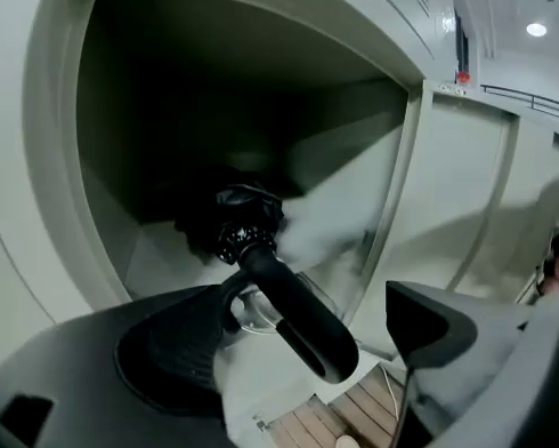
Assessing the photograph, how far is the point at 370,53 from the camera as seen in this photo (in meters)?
0.073

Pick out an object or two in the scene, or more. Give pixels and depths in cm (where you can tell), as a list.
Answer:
- open bottom locker (67, 138)
- black folded umbrella (241, 224): 15.6 cm

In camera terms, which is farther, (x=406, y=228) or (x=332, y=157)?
(x=332, y=157)

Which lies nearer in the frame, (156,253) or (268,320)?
(156,253)

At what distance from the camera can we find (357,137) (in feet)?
0.760

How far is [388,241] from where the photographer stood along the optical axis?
0.181 meters

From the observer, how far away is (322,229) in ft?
0.933

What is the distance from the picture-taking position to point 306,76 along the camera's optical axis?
0.202m

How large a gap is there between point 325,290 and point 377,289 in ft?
0.584

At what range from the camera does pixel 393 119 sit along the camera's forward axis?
17.0cm

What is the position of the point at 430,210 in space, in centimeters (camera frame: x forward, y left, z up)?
(14.3, -16.1, 1.0)

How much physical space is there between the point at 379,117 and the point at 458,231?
180mm

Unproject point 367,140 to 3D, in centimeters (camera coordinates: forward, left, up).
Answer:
(21.6, -13.0, 12.5)

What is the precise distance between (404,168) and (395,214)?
0.052 metres

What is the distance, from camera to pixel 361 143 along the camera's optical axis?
229 mm

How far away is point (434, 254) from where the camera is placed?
0.152m

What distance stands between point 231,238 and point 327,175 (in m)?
0.237

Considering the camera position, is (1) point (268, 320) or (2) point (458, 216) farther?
(1) point (268, 320)
